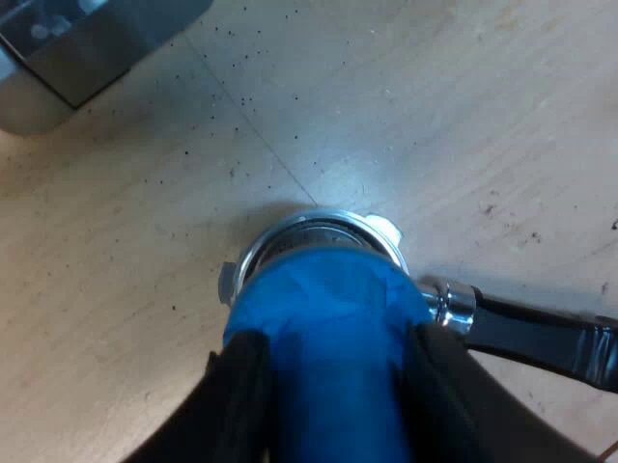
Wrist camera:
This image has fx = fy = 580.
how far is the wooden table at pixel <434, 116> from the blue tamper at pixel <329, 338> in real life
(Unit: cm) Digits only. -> 14.8
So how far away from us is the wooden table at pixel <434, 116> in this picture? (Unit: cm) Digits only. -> 23.4
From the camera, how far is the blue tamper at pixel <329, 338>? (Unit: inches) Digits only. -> 4.4
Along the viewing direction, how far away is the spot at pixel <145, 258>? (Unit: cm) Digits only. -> 21.7
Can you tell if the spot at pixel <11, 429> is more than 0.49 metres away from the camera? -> No.
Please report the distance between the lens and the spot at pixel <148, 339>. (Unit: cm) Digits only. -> 22.0
